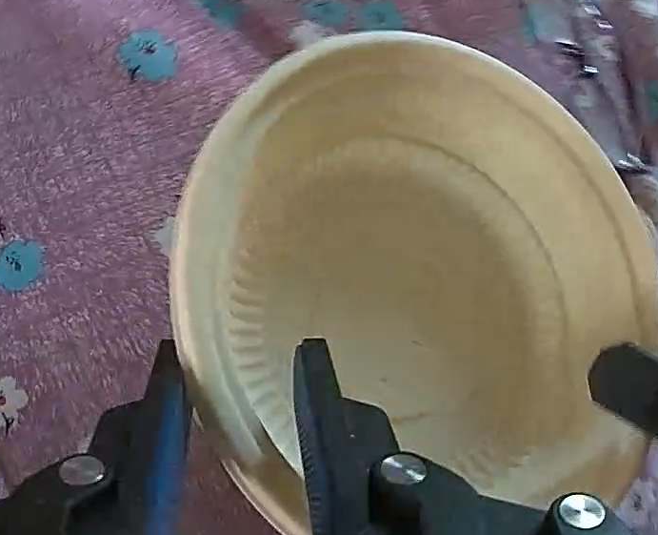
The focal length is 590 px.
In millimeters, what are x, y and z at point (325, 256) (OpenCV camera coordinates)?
(-1, -3, 173)

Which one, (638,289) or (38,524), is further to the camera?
(638,289)

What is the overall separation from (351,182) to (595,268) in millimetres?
85

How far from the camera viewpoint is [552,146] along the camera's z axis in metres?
0.18

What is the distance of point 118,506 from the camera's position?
0.07 m

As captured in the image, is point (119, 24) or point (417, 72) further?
point (119, 24)

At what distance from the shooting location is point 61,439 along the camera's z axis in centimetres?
16.9

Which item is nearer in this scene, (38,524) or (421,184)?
(38,524)

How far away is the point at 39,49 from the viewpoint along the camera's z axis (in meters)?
0.19

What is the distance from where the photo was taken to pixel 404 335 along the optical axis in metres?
0.18

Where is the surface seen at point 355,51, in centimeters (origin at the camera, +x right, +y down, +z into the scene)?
(0.8, -5.9, 15.4)

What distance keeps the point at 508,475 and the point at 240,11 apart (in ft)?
0.65

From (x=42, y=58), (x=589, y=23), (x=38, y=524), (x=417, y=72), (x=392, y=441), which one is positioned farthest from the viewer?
(x=589, y=23)

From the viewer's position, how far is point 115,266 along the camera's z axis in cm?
18.7

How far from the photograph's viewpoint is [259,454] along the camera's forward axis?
11.5cm

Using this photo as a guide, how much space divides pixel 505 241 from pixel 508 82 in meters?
0.05

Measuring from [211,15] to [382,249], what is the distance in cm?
11.9

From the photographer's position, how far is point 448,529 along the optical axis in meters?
0.07

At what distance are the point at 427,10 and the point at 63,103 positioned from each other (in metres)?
0.17

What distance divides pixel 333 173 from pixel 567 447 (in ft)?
0.36

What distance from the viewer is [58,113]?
19.0 centimetres

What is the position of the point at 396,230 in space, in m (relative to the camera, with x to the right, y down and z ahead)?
(0.021, -0.011, 0.183)

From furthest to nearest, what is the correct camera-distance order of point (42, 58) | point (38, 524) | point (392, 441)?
point (42, 58)
point (392, 441)
point (38, 524)
